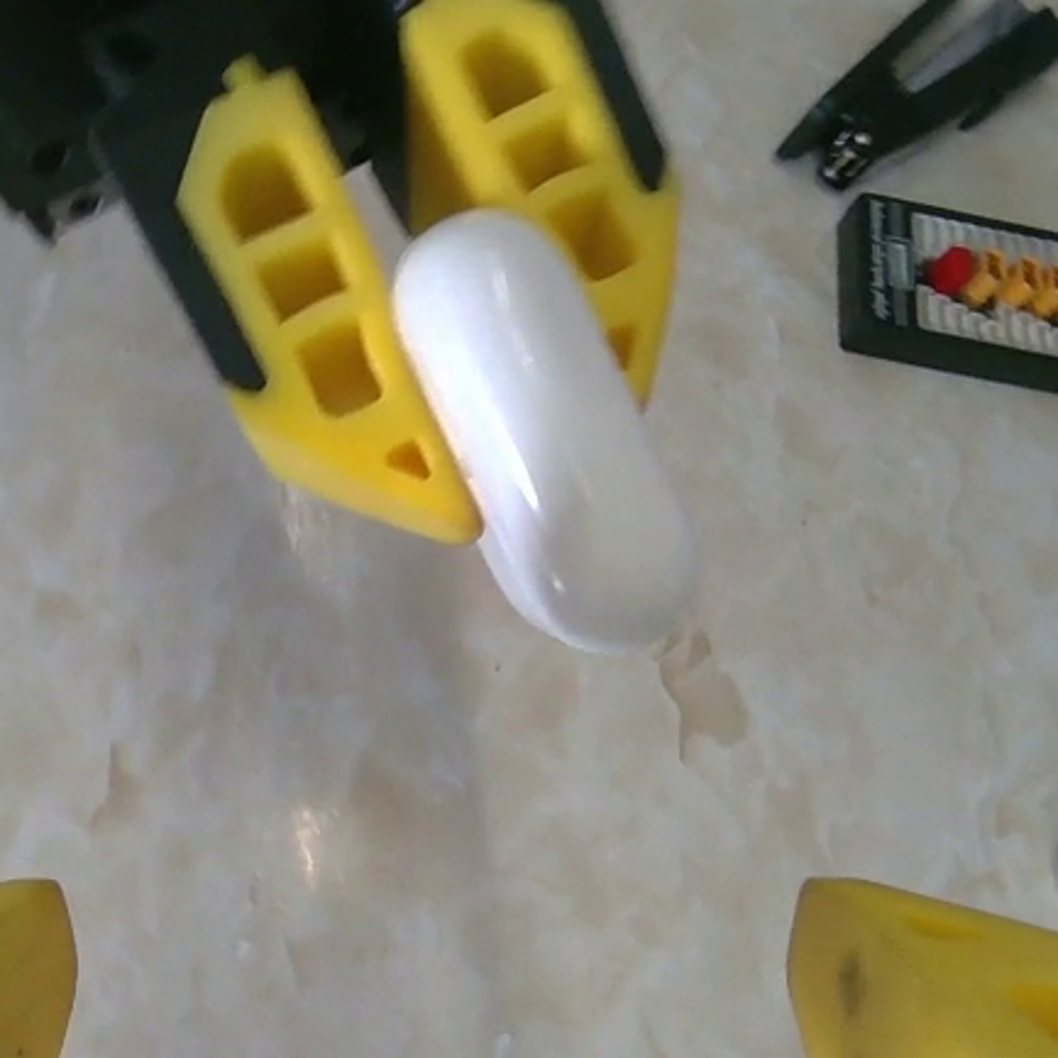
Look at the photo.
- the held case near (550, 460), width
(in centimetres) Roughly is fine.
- roughly 2 cm
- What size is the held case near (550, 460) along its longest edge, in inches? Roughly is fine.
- roughly 2 in
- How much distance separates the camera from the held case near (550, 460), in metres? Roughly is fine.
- roughly 0.11 m
